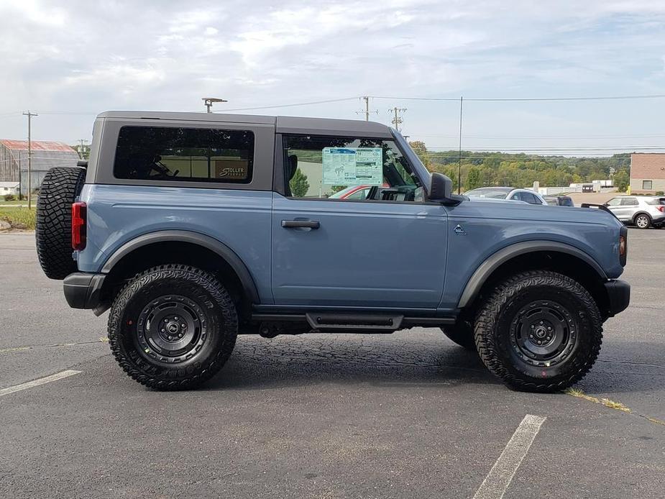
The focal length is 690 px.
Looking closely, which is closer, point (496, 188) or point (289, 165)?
point (289, 165)

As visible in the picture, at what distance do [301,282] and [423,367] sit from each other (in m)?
1.54

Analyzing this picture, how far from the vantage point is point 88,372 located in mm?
5582

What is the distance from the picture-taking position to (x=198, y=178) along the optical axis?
509cm

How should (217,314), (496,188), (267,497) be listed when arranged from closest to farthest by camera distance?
(267,497) < (217,314) < (496,188)

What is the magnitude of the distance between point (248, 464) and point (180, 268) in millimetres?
1829

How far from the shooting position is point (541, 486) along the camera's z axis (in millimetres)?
3473

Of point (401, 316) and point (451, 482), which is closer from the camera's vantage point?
point (451, 482)

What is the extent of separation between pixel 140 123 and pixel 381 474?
3.06 metres

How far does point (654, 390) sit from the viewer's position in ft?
17.4

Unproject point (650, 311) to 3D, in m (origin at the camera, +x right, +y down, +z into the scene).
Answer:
(4.11, 0.80, 8.95)

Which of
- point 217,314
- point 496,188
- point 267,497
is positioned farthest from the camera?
point 496,188

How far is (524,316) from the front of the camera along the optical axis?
518 centimetres

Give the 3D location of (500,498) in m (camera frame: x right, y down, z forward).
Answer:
(0.81, 1.19, 3.32)

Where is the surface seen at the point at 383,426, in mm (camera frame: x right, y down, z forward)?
(321, 1114, 4363)

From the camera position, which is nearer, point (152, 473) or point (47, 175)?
point (152, 473)

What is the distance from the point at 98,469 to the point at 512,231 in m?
3.26

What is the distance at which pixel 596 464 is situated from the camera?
3768 mm

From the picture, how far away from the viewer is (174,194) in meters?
5.04

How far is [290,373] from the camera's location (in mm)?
5691

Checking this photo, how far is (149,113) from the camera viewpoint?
5156 mm

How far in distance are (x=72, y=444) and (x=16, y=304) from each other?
5.44 metres

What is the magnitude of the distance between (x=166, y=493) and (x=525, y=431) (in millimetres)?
2227
